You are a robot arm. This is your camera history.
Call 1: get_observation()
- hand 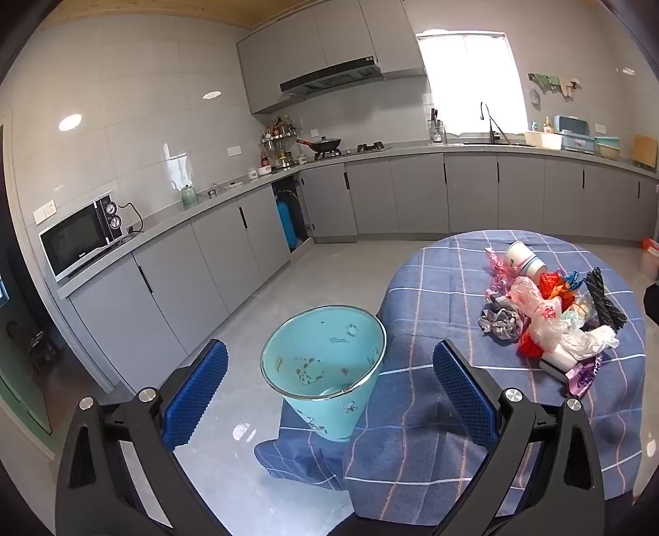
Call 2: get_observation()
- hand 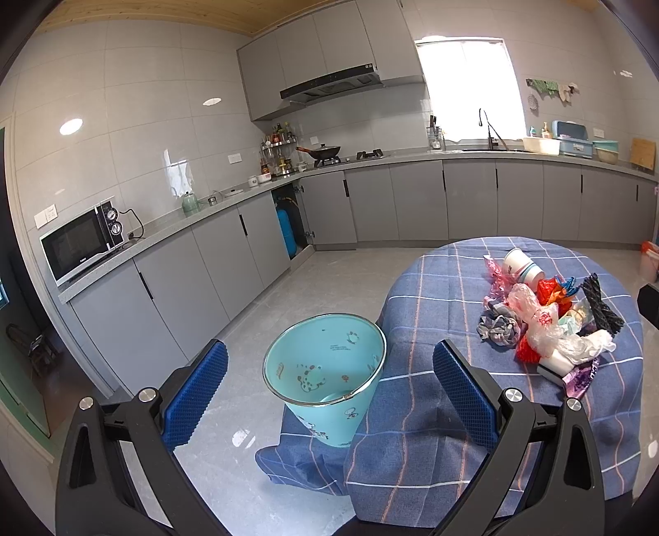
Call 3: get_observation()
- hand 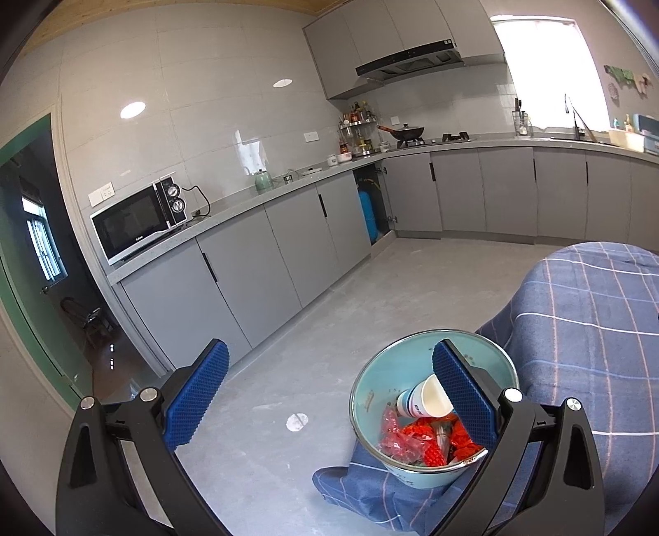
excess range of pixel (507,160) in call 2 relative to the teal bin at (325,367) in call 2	3 feet
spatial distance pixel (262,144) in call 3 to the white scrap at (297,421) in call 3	6 feet
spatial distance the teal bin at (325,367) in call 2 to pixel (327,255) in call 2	6 feet
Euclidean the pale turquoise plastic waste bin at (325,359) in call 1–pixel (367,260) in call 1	5 feet
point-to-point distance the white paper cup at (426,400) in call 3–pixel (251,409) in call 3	3 feet
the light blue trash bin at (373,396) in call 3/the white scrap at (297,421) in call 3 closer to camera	The light blue trash bin
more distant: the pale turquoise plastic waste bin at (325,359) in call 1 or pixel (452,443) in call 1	The pale turquoise plastic waste bin at (325,359) in call 1
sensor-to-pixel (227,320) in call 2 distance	5 feet
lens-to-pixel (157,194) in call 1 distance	5 feet
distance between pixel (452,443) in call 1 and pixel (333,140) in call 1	8 feet
